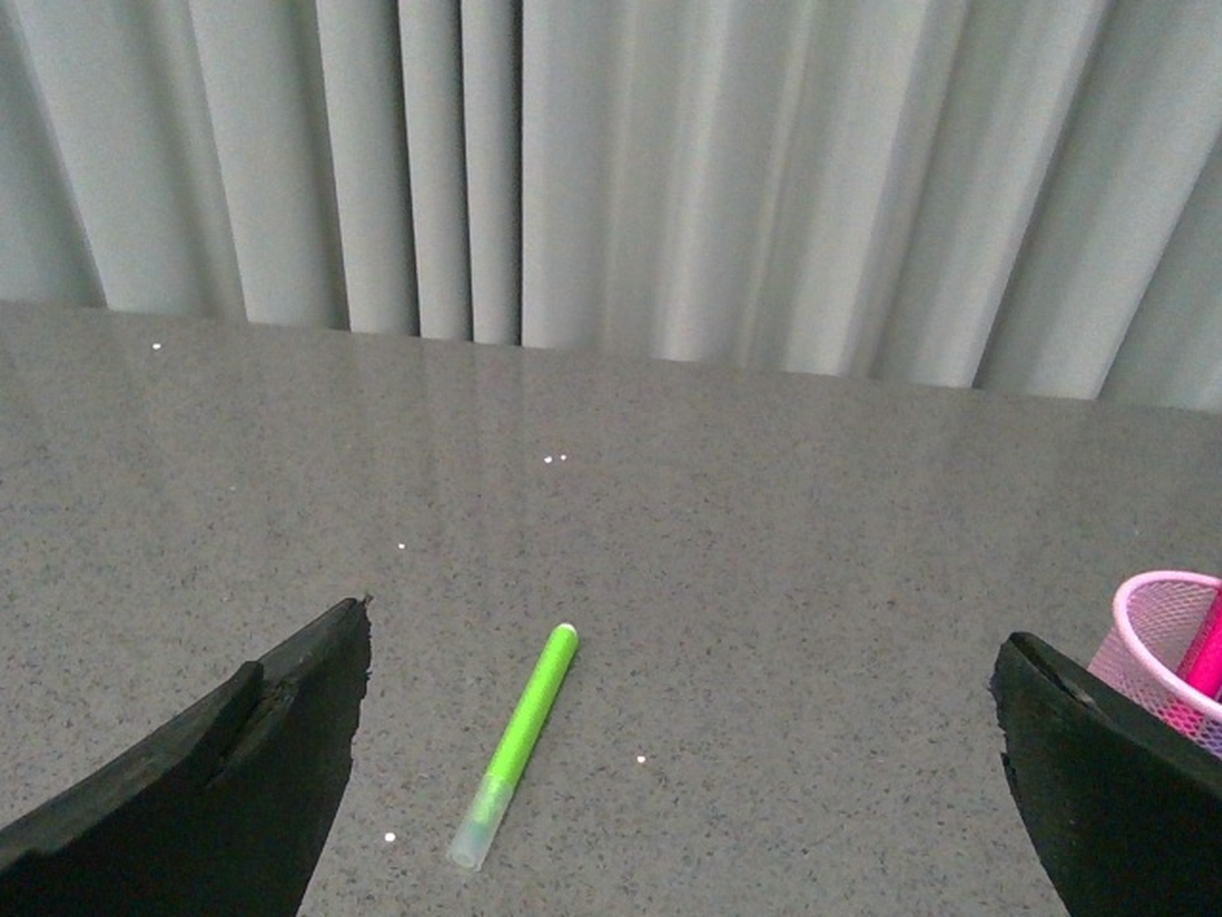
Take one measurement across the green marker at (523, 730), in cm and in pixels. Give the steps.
True size ≈ 12.9 cm
Endpoints: (461, 863), (573, 627)
Apparent size = sqrt((573 - 461)^2 + (863 - 627)^2) = 261 px
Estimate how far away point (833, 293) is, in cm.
66.9
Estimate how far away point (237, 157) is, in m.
0.64
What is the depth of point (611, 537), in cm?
49.2
